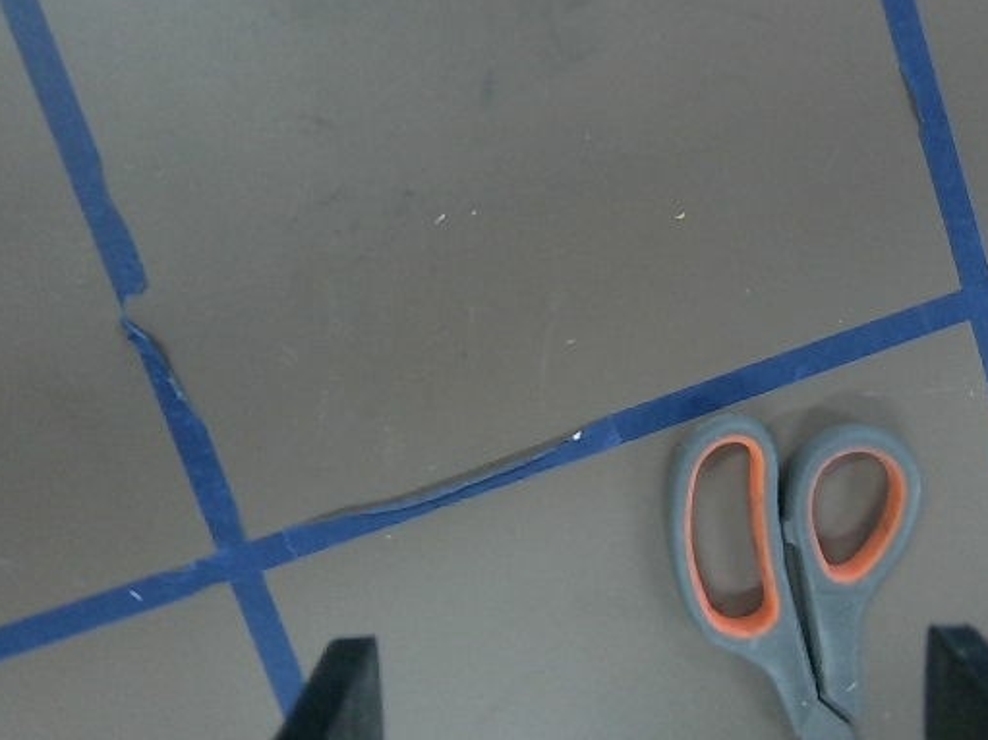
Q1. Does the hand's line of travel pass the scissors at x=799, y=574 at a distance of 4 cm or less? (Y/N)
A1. N

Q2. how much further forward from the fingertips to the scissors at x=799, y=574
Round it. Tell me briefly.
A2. Approximately 12 cm.

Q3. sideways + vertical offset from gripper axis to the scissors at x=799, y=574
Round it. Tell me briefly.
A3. Move the gripper 5 cm right and 3 cm down.

